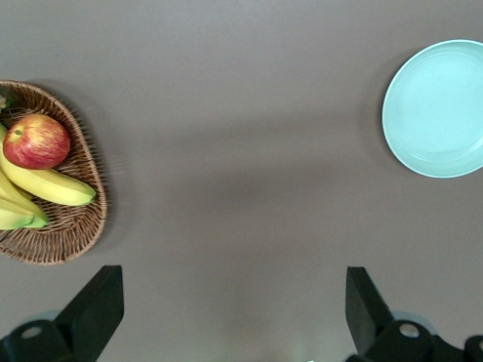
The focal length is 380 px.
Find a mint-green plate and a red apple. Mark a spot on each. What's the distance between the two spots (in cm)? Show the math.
Mint-green plate: pixel (453, 99), depth: about 54.4 cm
Red apple: pixel (36, 142), depth: about 48.1 cm
Difference in the image plane: about 56.9 cm
Depth difference = 54.4 - 48.1 = 6.3 cm
Straight-line distance = sqrt(difference in the image plane^2 + depth difference^2) = sqrt(56.9^2 + 6.3^2) = 57.2 cm
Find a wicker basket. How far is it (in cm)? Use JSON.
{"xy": [73, 230], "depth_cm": 57.4}
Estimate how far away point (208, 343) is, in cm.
63.8
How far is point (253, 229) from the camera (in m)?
0.590
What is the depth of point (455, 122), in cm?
55.2
